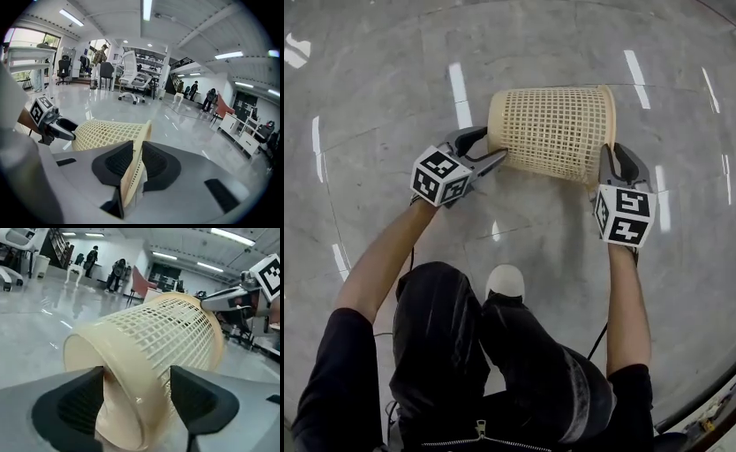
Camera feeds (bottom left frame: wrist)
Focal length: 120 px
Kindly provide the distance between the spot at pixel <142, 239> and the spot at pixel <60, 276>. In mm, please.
3692 mm
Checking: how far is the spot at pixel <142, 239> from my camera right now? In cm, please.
387.8 cm
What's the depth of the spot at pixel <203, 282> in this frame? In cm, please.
511.4 cm
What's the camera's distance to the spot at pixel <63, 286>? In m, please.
1.548 m
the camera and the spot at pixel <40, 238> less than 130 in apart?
yes
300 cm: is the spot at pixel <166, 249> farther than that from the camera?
yes
